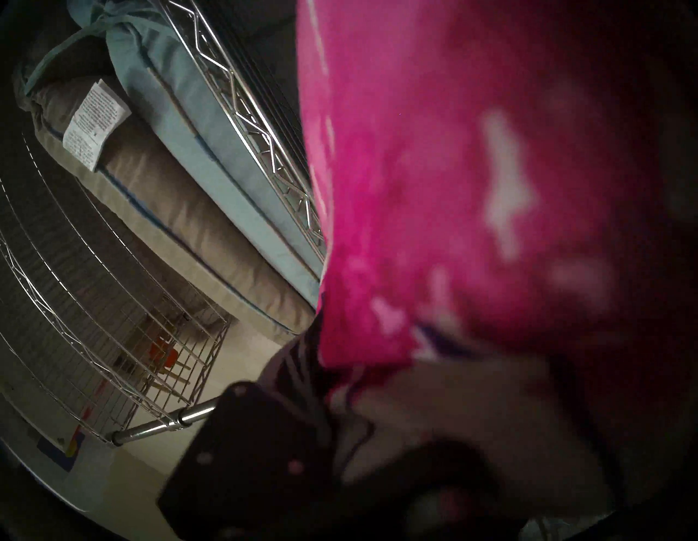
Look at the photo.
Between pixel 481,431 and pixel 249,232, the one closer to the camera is pixel 481,431.
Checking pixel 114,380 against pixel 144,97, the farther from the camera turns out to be pixel 114,380.
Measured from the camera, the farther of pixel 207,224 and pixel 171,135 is pixel 207,224.
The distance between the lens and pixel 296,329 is 39.3 cm.
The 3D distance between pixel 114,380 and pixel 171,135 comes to 36.4 cm.
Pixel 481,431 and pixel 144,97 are 34.9 cm apart.
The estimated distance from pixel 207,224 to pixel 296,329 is 19.2 cm.
